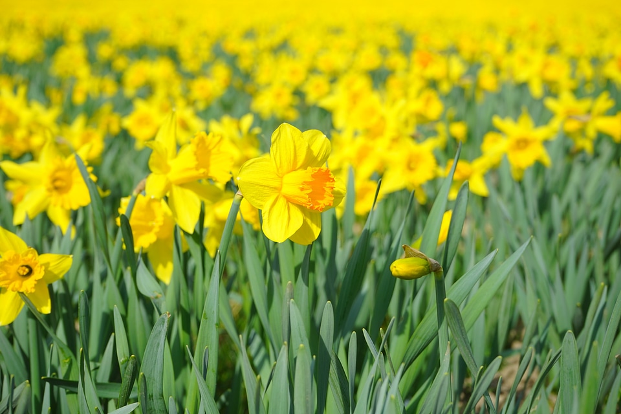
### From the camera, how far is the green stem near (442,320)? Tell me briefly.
The depth is 440 millimeters.

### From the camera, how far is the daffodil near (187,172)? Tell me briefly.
The depth is 510 millimeters.

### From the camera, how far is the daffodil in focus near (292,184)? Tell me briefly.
The depth is 441 millimeters.

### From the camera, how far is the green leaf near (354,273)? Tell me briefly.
The depth is 500 millimeters.

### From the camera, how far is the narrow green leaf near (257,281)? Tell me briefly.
The depth is 503 millimeters.

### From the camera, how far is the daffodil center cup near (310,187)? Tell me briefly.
The depth is 439 millimeters.

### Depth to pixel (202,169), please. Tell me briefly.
510 millimeters or so.

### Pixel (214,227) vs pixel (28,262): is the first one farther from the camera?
yes

